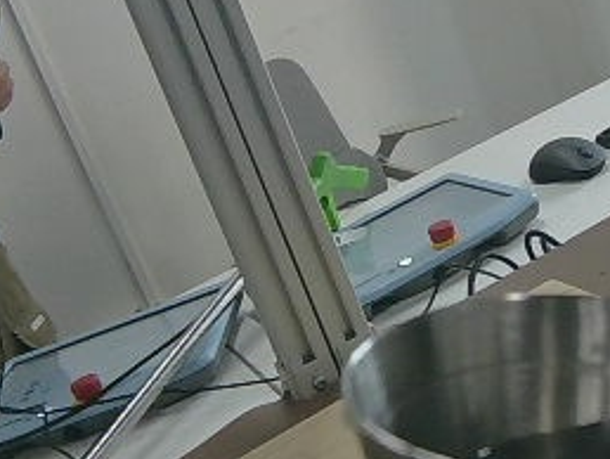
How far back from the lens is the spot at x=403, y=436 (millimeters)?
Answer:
193 mm
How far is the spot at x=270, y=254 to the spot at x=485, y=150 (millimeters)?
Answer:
837 mm
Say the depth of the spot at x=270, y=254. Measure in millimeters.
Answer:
716 mm
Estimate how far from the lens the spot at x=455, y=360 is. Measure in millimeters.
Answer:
201 mm
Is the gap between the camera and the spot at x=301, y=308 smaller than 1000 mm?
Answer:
yes
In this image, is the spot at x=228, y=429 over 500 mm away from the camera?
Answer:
yes
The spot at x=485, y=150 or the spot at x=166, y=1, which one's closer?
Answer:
the spot at x=166, y=1
